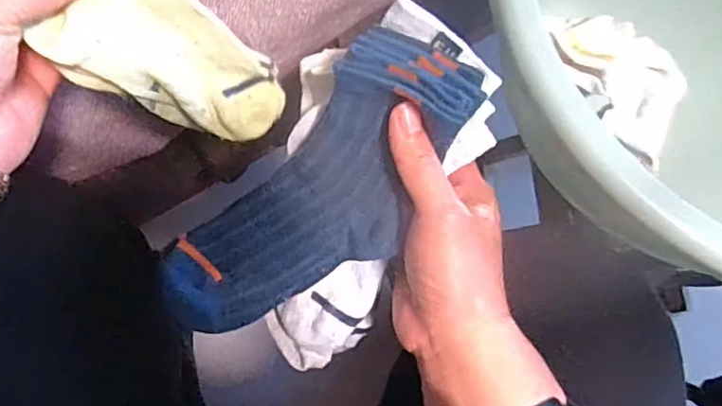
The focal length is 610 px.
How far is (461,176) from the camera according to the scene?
0.352 metres

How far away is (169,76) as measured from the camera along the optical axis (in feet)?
1.000

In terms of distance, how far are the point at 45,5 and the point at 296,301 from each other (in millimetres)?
213

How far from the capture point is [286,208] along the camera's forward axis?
0.338 m

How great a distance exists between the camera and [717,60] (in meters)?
0.554

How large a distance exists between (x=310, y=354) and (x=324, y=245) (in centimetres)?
8.3

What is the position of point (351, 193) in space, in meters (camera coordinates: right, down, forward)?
(-0.006, -0.005, 0.336)

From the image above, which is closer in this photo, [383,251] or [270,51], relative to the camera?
[383,251]

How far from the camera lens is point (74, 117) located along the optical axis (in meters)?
0.407

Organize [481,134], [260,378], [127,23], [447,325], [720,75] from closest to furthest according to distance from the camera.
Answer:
[127,23] → [447,325] → [481,134] → [720,75] → [260,378]

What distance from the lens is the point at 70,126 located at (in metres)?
0.410

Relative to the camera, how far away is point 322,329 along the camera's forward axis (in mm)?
375

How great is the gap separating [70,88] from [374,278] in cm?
23.8

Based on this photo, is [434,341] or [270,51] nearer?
[434,341]

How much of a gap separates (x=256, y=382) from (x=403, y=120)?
56.6 centimetres

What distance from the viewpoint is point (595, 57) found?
0.462 m

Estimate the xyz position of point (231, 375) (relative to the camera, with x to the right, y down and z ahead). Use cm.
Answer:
(-16.6, 22.0, 78.2)

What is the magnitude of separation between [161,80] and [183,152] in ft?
0.817

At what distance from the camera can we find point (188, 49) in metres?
0.302

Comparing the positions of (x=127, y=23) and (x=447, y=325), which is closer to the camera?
(x=127, y=23)

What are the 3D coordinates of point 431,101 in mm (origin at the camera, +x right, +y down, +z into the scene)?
(35, -50, 299)

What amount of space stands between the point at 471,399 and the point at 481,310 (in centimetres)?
4.3

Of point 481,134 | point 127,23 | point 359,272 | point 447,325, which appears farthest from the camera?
point 359,272
